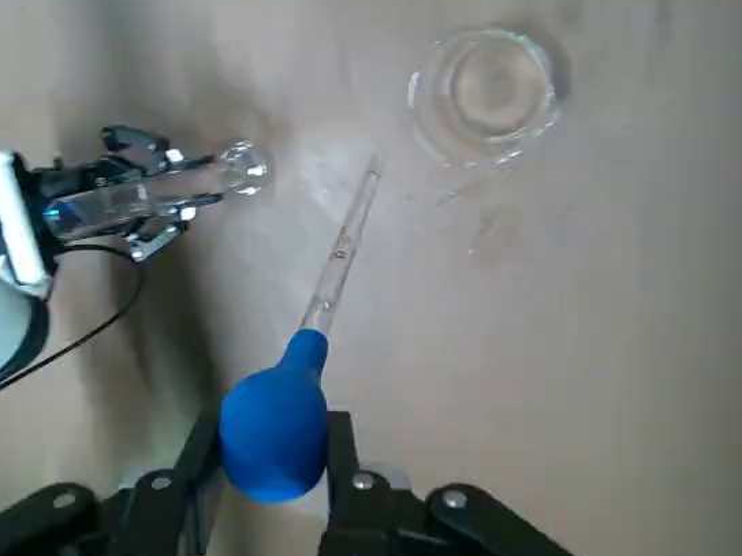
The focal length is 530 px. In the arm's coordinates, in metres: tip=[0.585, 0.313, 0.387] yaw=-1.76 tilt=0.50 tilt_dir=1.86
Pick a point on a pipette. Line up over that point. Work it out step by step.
Pipette: at (279, 426)
Where the gripper would land: (277, 434)
Error right in the picture ≈ 0.009 m
Error up in the picture ≈ 0.016 m
Picture right, in the arm's axes = (cos(yaw), sin(yaw)) = (cos(-1.76), sin(-1.76)) = (-0.188, -0.982)
Picture up, in the arm's axes = (-sin(yaw), cos(yaw)) = (0.982, -0.188)
Move = error right × picture right + error up × picture up = 0.009 × (-0.188, -0.982) + 0.016 × (0.982, -0.188) = (0.014, -0.012) m
New position = tip + move = (0.585, 0.313) + (0.014, -0.012) = (0.599, 0.301) m
Length of the move = √(0.014² + (-0.012)²) = 0.018 m
Lined up before the move (within 0.02 m)? 0.018 < 0.02, so yes
